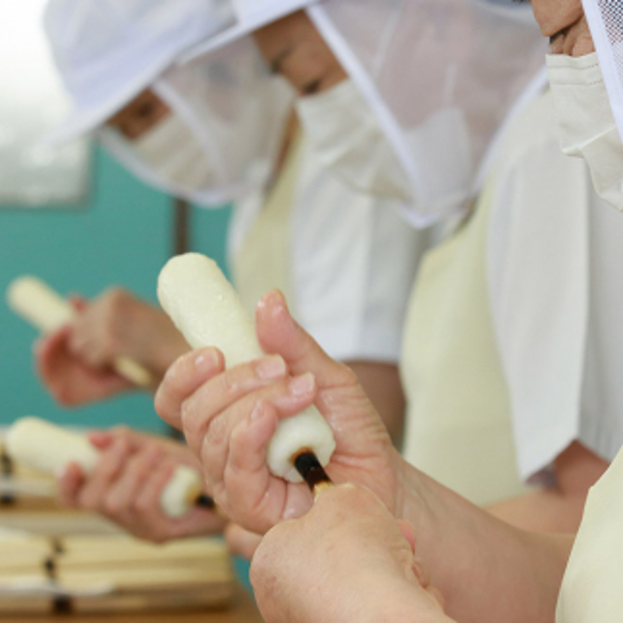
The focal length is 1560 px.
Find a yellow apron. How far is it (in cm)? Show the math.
Position in the image: (460, 371)
Edge pixels: (475, 502), (487, 186)
Size in the image = sqrt((487 - 475)^2 + (502 - 186)^2) = 316 px
Real size ≈ 20.8 cm
Distance from the camera = focal length * real size / size in the image = 1560 * 20.8 / 316 = 102.7 cm
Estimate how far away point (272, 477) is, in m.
0.77
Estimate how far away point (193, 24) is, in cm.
119.1
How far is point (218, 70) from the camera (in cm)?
124.1
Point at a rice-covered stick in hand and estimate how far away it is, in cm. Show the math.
Position in the image: (240, 346)
Edge pixels: (174, 257), (325, 481)
Size in the image = sqrt((325 - 174)^2 + (481 - 257)^2) = 270 px
Real size ≈ 13.2 cm
Distance from the camera = focal length * real size / size in the image = 1560 * 13.2 / 270 = 76.3 cm
